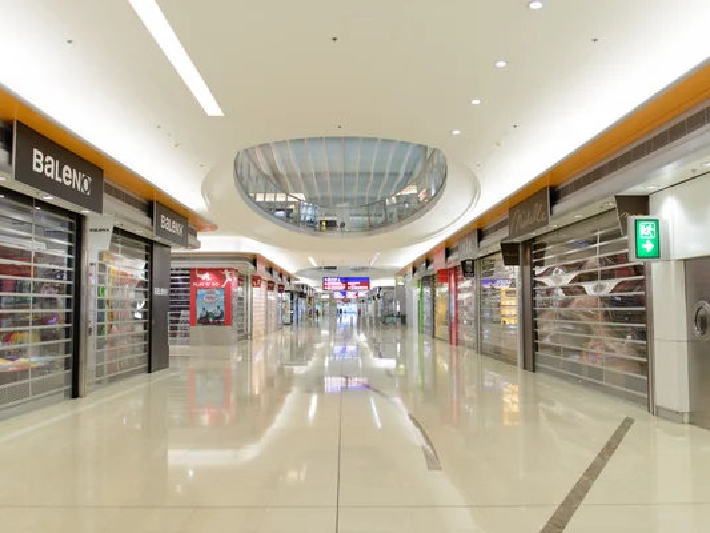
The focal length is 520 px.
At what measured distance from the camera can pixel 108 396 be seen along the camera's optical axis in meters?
8.29

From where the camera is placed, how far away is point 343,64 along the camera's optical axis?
5.46 m

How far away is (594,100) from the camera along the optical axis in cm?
643

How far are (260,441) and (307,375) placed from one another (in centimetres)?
524

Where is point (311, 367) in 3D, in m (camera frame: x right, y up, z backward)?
(-1.02, -2.32, -11.94)

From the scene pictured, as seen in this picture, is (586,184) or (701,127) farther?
(586,184)

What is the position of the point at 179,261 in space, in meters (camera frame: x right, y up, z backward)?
(-6.60, 0.17, -19.34)

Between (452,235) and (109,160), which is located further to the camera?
(452,235)

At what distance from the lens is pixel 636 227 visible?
6.53 meters

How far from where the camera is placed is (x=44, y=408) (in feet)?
24.0

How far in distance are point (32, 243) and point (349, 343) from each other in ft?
44.0

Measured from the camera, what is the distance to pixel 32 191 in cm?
637

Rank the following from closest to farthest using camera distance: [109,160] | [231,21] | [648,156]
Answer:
1. [231,21]
2. [648,156]
3. [109,160]

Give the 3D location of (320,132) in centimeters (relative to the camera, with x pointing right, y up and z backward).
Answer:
(-51, 197, -763)

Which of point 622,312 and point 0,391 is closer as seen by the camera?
point 0,391

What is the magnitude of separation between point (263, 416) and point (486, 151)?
5385 mm

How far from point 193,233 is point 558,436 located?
31.0 feet

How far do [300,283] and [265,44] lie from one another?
39671 mm

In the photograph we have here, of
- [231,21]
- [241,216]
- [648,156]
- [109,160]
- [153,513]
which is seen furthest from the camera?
[241,216]

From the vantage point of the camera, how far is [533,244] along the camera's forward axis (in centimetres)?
1119

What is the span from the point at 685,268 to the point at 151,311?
32.4 feet

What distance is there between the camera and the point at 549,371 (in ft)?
34.5

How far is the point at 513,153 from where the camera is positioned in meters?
8.58
